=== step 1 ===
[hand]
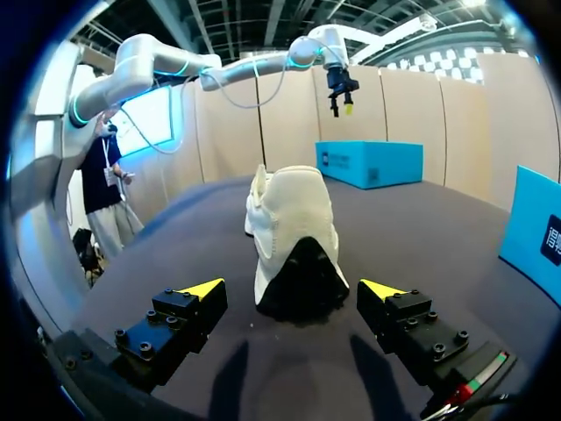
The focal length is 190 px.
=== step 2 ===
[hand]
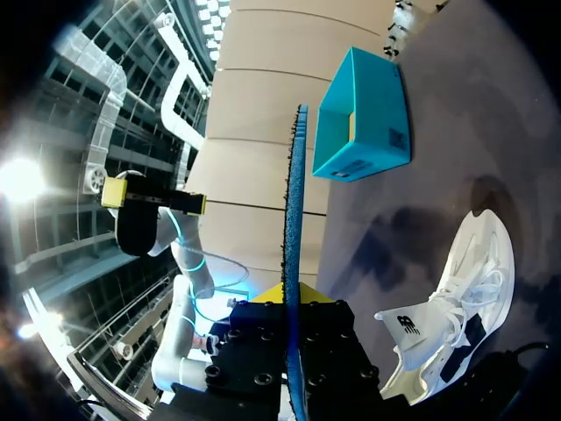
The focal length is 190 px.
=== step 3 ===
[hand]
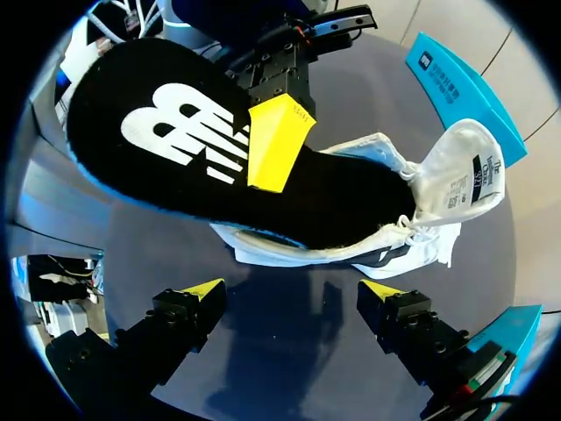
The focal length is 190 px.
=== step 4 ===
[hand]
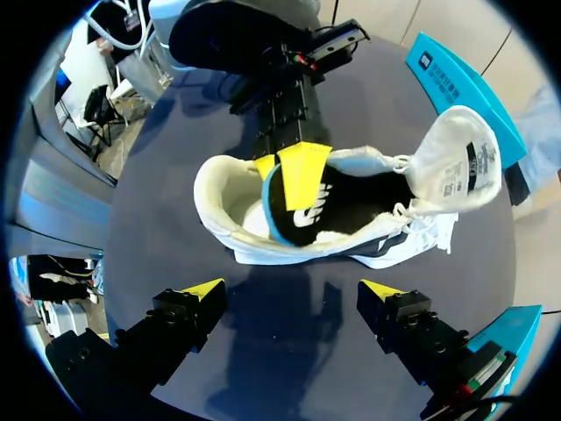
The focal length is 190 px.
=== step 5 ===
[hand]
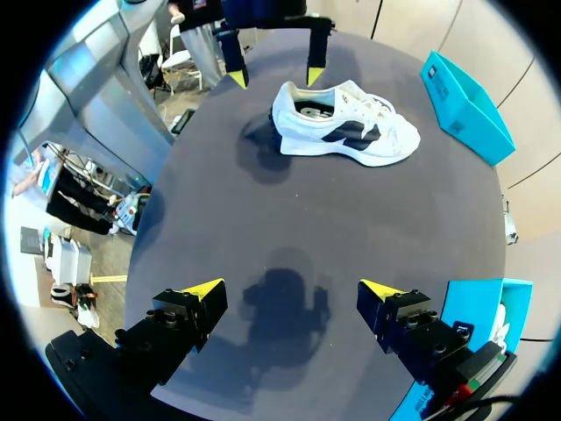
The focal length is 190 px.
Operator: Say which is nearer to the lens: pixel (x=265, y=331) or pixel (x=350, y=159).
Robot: Going with pixel (x=265, y=331).
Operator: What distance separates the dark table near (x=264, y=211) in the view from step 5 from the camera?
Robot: Close to 29.4 cm.
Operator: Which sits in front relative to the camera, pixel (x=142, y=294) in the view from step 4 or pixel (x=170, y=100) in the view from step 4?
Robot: I'd say pixel (x=142, y=294) in the view from step 4.
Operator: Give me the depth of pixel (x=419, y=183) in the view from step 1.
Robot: That's 54.8 cm.
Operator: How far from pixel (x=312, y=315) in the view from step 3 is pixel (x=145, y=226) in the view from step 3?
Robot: 24.9 cm
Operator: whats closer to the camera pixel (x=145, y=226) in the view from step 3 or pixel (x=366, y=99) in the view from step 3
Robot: I'd say pixel (x=145, y=226) in the view from step 3.
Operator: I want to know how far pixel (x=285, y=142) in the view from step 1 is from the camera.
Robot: Around 173.0 cm.
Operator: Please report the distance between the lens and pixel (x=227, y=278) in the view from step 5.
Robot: Roughly 26.6 cm from the viewpoint.
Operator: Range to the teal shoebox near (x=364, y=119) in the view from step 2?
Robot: The teal shoebox near (x=364, y=119) in the view from step 2 sits about 30.1 cm away.
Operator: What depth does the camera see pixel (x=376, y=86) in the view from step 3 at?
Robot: Roughly 28.8 cm.
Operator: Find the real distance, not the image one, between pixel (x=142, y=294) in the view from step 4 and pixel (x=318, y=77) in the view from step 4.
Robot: Estimated: 31.2 cm.
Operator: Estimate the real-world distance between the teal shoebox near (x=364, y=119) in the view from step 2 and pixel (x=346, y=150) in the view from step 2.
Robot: Straight line: 7.7 cm.
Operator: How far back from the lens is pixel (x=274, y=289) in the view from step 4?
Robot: Pixel (x=274, y=289) in the view from step 4 sits about 18.9 cm away.
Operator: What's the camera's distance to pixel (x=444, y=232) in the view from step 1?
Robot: I'd say 23.9 cm.
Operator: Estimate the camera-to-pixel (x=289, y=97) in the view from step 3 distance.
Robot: About 6.3 cm from the camera.
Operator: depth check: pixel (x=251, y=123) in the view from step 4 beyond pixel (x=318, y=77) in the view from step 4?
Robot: Yes.
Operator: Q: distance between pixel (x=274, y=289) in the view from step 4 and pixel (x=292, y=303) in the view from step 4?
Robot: Estimated: 2.6 cm.
